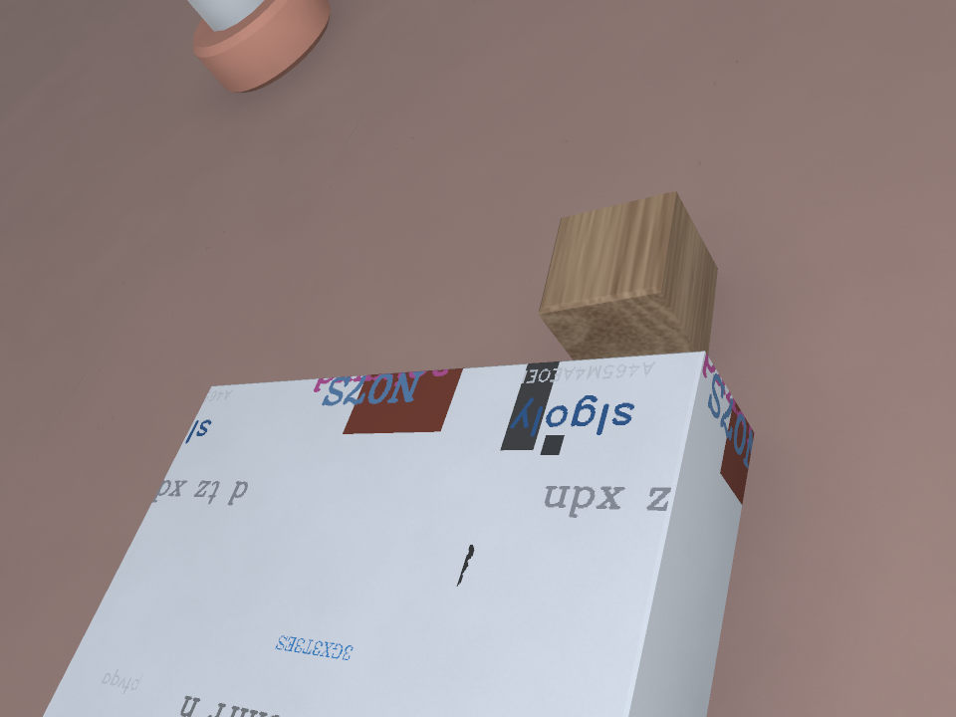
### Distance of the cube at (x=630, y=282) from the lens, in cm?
26.0

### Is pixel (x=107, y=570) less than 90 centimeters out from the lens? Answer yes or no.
yes

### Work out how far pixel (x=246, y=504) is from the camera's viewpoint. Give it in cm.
28.6

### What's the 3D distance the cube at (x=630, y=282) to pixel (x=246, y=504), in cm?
12.9

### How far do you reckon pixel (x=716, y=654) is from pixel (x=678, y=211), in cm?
12.1

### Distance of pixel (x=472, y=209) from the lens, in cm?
38.5

